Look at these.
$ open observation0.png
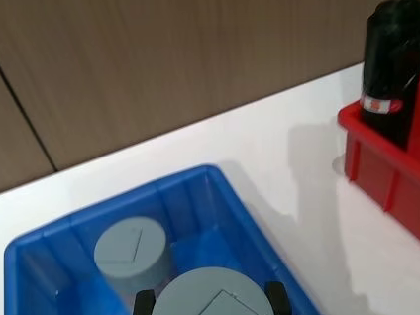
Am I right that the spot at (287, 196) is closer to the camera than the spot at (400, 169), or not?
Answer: Nope.
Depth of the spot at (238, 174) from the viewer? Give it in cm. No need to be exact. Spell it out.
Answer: Forty-one centimetres.
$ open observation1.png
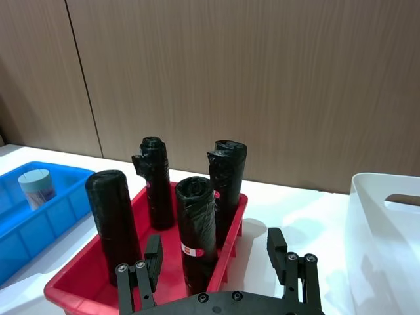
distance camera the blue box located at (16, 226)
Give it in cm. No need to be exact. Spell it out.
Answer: Thirty-six centimetres.
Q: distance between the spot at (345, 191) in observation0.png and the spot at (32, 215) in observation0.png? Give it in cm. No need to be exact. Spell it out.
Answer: Thirty-two centimetres.
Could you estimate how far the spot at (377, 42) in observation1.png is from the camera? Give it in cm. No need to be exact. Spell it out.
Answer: Forty centimetres.
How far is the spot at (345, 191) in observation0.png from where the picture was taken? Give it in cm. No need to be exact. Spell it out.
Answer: Thirty-seven centimetres.
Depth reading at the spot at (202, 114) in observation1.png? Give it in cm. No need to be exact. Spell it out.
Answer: Fifty-six centimetres.
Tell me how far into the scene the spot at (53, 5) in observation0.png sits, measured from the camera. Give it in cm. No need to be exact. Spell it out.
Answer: Thirty-six centimetres.
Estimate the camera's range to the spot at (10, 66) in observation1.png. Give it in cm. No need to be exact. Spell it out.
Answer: Sixty-nine centimetres.
